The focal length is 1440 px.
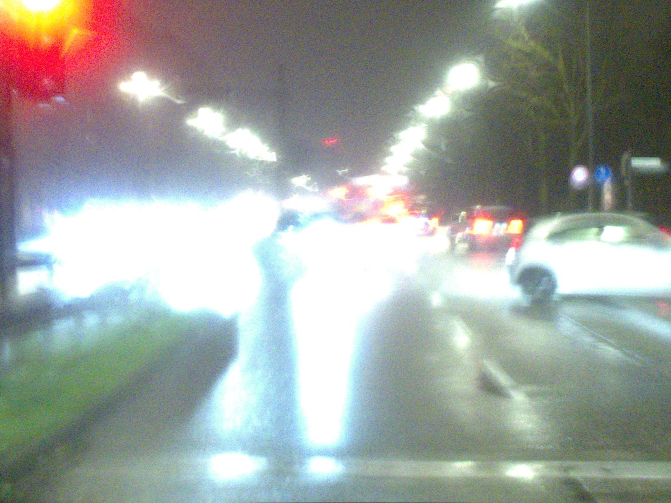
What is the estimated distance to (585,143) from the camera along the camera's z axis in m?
55.8

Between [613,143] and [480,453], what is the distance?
47.5 m

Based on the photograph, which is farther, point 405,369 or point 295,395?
point 405,369

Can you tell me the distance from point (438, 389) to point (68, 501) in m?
5.47

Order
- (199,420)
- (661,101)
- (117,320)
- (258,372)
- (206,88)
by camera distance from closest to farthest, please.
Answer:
1. (199,420)
2. (258,372)
3. (117,320)
4. (206,88)
5. (661,101)

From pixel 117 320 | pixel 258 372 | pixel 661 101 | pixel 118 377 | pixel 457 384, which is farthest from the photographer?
pixel 661 101

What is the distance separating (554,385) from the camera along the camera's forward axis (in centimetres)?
1322

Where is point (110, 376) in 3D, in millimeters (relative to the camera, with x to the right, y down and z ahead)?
(-1873, 1037, 11994)

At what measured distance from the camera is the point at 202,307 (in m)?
19.4

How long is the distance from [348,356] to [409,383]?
96.3 inches

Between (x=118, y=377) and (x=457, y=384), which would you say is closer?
(x=118, y=377)

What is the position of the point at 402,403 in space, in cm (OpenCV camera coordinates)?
(55, 125, 1185)

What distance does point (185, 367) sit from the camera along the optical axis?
1438 centimetres

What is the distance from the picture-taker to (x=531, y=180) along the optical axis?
5615 centimetres

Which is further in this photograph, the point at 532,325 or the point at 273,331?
the point at 532,325

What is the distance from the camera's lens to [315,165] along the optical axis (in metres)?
48.8

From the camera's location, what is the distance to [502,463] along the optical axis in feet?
29.5

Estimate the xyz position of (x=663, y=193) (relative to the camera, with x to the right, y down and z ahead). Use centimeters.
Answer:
(1118, -197, 4887)

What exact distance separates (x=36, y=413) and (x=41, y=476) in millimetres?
1382

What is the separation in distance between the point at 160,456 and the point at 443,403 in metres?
3.38

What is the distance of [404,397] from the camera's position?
40.1ft

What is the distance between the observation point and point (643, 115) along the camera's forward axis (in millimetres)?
55151

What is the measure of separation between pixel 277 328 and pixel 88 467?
391 inches
